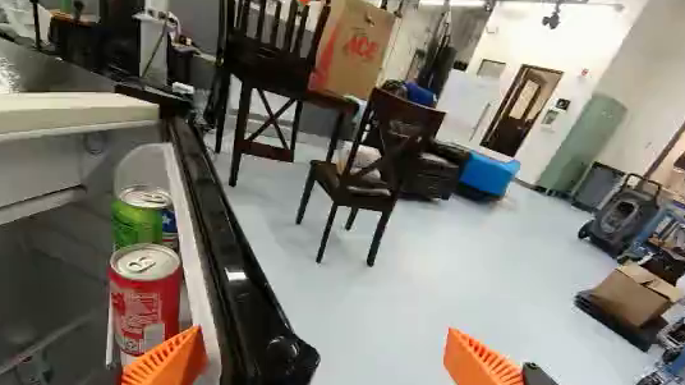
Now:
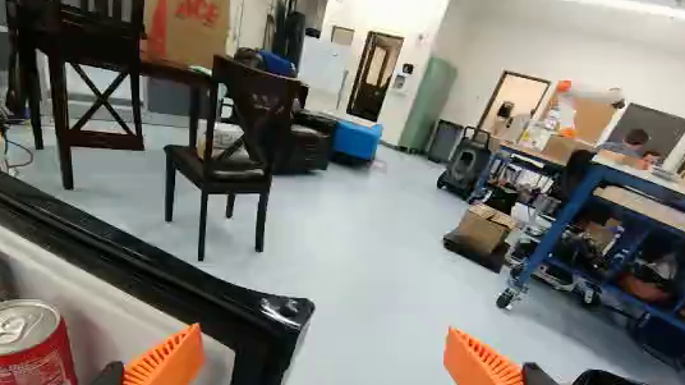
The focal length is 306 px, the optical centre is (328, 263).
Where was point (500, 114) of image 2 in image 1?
[678, 165]
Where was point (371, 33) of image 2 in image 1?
[524, 67]
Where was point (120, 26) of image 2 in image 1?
[298, 61]
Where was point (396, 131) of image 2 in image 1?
[537, 169]
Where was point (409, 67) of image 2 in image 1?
[565, 102]
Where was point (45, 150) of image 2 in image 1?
[222, 154]
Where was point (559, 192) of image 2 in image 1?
out of view
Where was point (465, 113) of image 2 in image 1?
[630, 158]
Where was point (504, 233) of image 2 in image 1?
[662, 306]
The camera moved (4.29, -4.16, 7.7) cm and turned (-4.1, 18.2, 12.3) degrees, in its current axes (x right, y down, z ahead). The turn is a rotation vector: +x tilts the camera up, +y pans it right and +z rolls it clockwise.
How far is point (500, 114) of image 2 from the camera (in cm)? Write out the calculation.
Same point in image 1: (678, 165)
Lens distortion: too large to triangulate
Depth by eye ≈ 636.6 cm
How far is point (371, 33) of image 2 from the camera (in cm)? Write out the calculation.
Same point in image 1: (524, 67)
Lens distortion: small
Corrected for the turn = (524, 67) rotated by (4.1, -18.2, -12.3) degrees = (371, 35)
Disparity in y = 35 − 33 = 2 px, too small to triangulate
Depth by eye ≈ 640.2 cm
